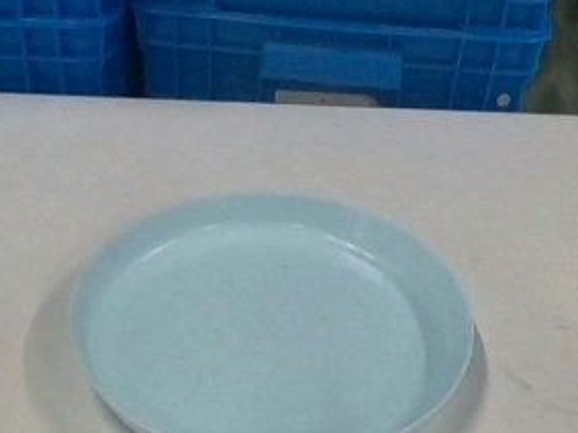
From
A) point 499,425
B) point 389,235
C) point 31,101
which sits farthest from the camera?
point 31,101

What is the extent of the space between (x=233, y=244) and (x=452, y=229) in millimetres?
125

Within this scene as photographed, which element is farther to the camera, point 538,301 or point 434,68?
point 434,68

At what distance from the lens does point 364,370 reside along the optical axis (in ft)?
1.22

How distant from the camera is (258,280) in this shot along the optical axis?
1.373 ft

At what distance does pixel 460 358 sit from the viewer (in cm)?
37.2

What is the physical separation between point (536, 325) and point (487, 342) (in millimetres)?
30

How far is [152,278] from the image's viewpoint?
1.355 feet

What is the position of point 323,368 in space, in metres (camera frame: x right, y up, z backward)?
(0.015, -0.067, -0.370)

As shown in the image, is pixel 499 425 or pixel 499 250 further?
pixel 499 250

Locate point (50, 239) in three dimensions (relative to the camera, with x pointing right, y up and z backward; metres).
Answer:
(-0.130, -0.013, -0.439)

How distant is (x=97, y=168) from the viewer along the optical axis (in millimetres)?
501

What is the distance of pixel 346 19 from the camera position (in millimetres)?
594

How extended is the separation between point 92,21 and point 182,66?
0.266ft

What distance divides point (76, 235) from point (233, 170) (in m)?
0.11

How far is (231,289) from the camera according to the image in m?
0.41

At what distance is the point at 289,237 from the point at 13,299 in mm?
147

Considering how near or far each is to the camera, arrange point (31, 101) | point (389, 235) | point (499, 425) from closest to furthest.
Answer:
point (499, 425)
point (389, 235)
point (31, 101)

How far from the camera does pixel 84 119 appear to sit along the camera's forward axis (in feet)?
1.81

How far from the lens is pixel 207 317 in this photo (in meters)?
0.39

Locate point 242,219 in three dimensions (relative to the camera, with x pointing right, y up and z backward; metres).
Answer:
(-0.026, -0.002, -0.451)

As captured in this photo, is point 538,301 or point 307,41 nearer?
point 538,301

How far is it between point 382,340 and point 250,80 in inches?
11.51
